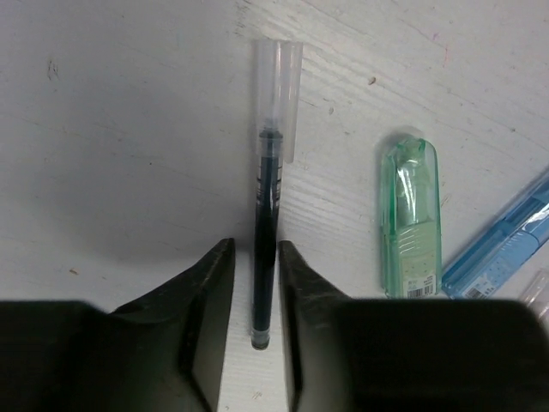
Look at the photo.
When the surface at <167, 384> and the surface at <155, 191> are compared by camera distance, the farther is the surface at <155, 191>.
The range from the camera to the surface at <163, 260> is 0.148 metres.
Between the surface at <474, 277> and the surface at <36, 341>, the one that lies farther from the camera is the surface at <474, 277>.
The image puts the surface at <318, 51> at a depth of 0.120 metres.
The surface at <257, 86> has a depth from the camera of 0.122 metres.
